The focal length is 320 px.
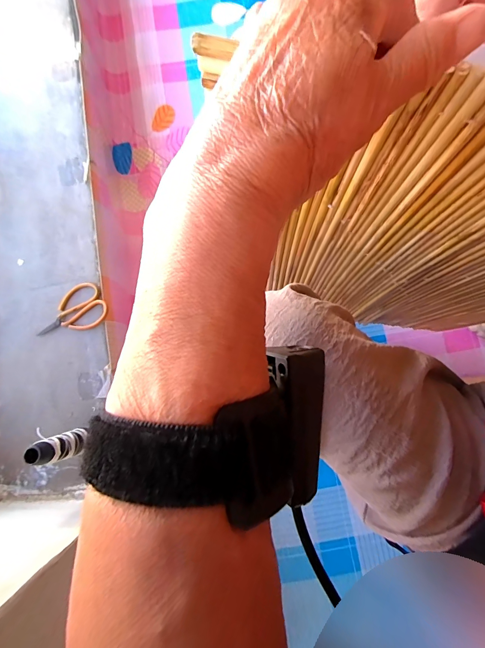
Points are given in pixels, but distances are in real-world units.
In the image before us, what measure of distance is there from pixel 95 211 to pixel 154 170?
0.234 m

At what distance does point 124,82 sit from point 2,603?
36.60 inches

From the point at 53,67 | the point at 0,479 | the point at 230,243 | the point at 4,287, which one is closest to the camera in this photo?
the point at 230,243

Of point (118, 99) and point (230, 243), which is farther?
point (118, 99)

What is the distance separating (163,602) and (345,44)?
6.62 inches

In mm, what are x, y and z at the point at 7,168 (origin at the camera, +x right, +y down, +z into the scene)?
(-414, -273, 563)

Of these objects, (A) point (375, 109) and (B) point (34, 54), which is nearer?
(A) point (375, 109)

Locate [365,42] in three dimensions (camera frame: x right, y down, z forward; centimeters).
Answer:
(4.0, -9.1, 10.4)

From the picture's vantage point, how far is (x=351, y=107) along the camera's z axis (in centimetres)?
10.8

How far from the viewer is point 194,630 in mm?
82

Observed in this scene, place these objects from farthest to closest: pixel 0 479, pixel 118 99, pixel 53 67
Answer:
1. pixel 118 99
2. pixel 53 67
3. pixel 0 479

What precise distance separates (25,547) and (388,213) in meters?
0.477

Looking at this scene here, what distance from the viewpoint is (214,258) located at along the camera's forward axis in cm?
10.0

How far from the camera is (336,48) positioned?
102 mm

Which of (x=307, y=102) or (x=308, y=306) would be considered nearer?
(x=307, y=102)

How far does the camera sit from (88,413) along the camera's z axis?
1.639ft

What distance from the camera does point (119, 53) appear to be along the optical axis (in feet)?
2.462

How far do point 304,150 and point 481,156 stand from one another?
14.6cm

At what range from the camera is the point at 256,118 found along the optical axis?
0.105 m

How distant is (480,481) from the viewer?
0.245 metres

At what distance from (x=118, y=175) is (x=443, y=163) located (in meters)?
0.685

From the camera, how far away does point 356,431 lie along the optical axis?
0.754 ft

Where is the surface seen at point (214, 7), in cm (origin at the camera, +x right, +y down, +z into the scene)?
(-6.5, -74.9, 75.7)
